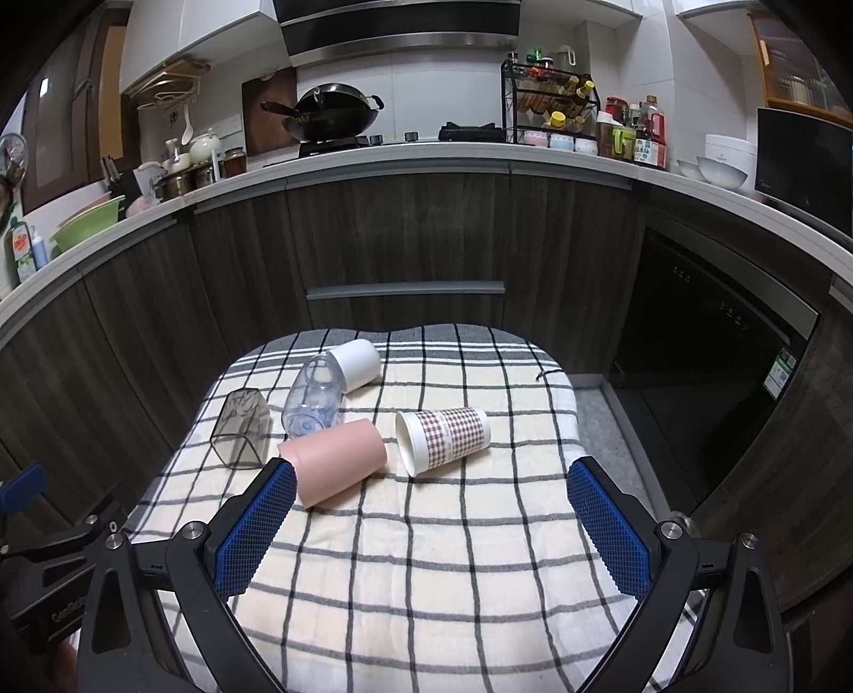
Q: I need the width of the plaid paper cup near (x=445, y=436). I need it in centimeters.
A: About 5.8 cm.
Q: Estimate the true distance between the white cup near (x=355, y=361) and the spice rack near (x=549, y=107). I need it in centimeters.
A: About 117.2 cm.
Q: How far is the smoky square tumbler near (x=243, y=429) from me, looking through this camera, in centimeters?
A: About 32.3 cm.
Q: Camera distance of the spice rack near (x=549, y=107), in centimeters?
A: About 87.1 cm.
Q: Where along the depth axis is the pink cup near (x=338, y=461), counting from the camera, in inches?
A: About 12.0 in.
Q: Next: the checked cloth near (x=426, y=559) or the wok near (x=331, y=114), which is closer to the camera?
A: The checked cloth.
